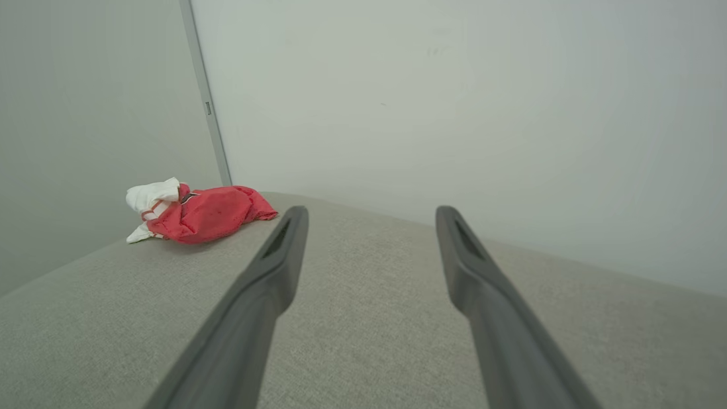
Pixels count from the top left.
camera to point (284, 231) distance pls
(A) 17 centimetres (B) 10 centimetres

(B) 10 centimetres

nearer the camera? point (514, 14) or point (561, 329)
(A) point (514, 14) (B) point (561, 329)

(B) point (561, 329)

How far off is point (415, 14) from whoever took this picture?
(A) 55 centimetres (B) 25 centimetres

(A) 55 centimetres

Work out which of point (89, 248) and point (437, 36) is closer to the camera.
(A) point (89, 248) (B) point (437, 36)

(B) point (437, 36)

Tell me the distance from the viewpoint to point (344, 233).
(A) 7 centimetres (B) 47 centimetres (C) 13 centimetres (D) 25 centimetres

(B) 47 centimetres

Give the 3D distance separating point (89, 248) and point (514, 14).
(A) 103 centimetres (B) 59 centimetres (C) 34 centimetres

(A) 103 centimetres

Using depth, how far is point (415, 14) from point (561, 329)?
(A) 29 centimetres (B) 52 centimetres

(B) 52 centimetres

